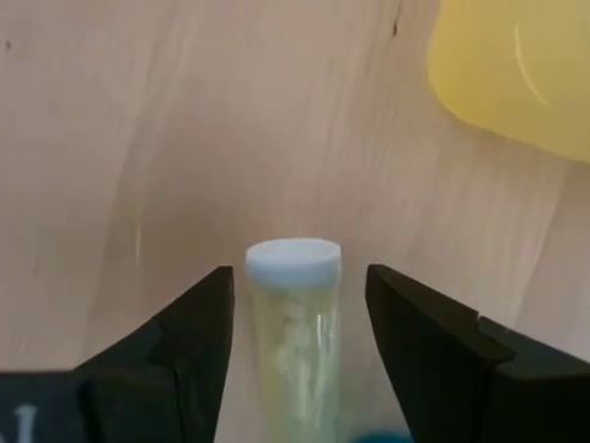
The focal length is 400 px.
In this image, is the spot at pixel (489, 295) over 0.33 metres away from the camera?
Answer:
no
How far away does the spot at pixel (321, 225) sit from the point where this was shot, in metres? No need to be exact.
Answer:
Looks like 0.13 metres.
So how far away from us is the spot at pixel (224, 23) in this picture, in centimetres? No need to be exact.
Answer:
11 centimetres or so.
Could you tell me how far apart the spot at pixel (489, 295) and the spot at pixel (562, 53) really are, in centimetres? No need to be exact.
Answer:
About 8 centimetres apart.
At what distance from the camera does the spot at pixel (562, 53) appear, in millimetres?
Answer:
About 135 millimetres.
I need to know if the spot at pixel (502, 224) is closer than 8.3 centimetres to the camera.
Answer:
no
